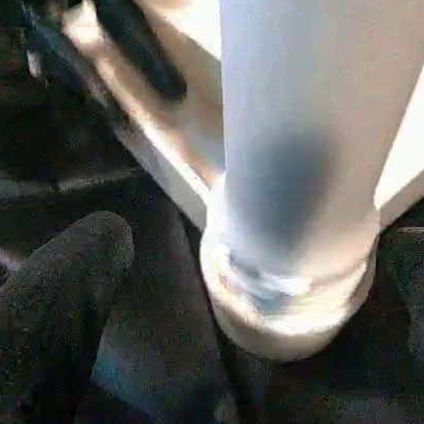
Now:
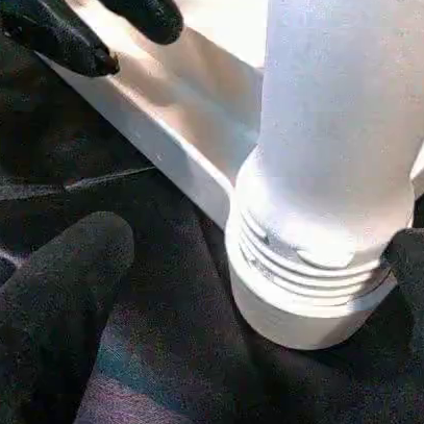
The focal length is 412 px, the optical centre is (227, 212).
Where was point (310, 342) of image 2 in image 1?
[285, 356]
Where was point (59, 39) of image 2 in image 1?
moved
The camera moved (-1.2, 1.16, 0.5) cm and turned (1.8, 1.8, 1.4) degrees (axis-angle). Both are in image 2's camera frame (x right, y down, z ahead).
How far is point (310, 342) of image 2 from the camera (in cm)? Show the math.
Same point in image 1: (285, 356)
Lens distortion: small
Corrected for the turn = (285, 356) rotated by (-1.8, -1.8, -1.4) degrees = (276, 369)
Disparity in x = 276 - 310 = -34 px
Pixels from centre = 276 - 227 = 49 px
Depth = (focal length * move right - pixels from centre * move ahead) / disparity = (412 * (-1.2) - 49 * 0.5) / (-34) = (-494.4 - 24.5) / (-34) = -518.9 / (-34) = 15.3 cm
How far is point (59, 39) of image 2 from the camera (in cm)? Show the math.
Same point in image 1: it moved, so can't triangulate
Depth: about 16.0 cm
